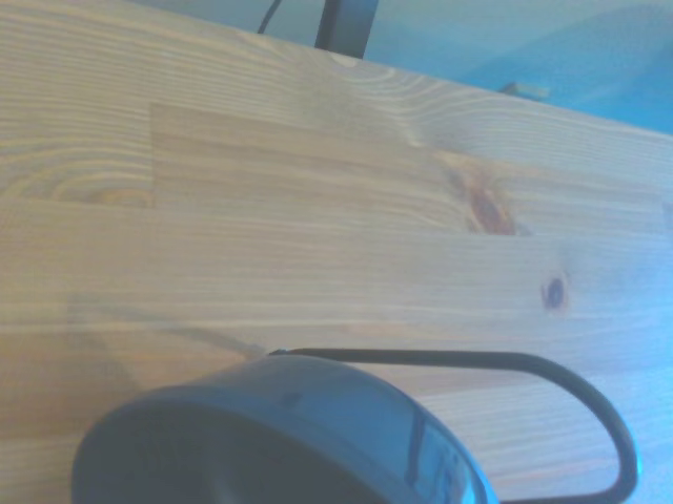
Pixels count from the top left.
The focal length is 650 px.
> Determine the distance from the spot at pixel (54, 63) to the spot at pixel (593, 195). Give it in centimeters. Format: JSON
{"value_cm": 30.6}
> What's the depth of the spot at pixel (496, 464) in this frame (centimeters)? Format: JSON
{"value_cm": 30.5}
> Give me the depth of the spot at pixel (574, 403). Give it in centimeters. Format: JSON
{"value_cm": 34.3}
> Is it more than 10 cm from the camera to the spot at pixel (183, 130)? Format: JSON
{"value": true}
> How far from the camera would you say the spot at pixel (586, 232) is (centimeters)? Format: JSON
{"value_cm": 38.4}
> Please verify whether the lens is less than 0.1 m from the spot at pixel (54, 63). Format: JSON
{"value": false}
